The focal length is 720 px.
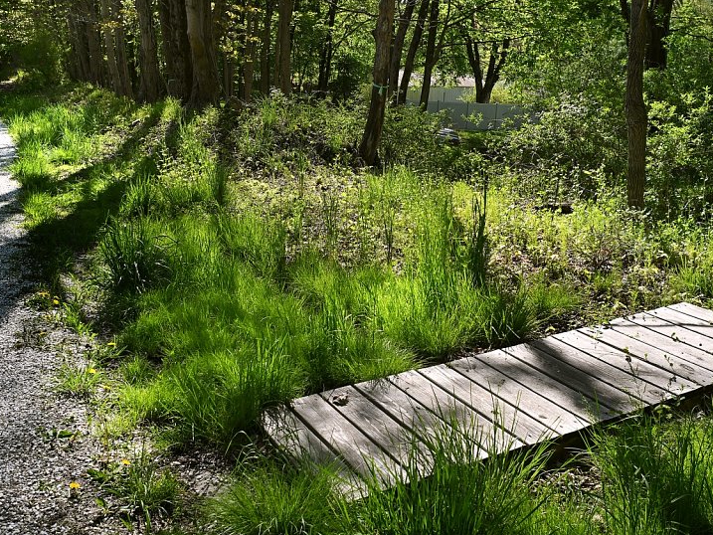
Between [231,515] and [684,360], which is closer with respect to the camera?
[231,515]

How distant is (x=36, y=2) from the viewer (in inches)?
1077

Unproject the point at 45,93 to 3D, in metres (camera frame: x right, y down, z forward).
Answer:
(-10.82, -6.05, 25.50)

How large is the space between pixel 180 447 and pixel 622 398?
228 cm

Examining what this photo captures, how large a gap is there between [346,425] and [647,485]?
1.42 m

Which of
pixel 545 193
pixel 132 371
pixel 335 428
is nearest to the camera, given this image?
pixel 335 428

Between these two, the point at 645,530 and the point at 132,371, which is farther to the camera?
the point at 132,371

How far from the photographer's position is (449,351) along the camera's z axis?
180 inches

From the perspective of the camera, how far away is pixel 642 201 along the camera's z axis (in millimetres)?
8257

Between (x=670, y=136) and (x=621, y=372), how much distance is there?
299 inches

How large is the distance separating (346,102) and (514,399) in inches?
440

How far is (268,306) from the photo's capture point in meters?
4.89

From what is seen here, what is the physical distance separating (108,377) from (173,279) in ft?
4.66

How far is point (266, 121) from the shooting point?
38.1ft

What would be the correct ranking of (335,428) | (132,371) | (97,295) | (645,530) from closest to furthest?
(645,530) < (335,428) < (132,371) < (97,295)

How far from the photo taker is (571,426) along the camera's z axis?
3.45 metres

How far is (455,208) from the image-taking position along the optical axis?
7237mm

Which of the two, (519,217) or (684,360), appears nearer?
(684,360)

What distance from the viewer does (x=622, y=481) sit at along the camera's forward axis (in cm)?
278

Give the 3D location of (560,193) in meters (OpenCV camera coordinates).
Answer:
(2.29, -0.83, 7.94)

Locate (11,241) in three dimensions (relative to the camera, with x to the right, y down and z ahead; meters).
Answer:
(-3.19, -0.24, 6.79)

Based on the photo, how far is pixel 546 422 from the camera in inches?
138

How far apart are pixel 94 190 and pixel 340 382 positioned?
5.76m
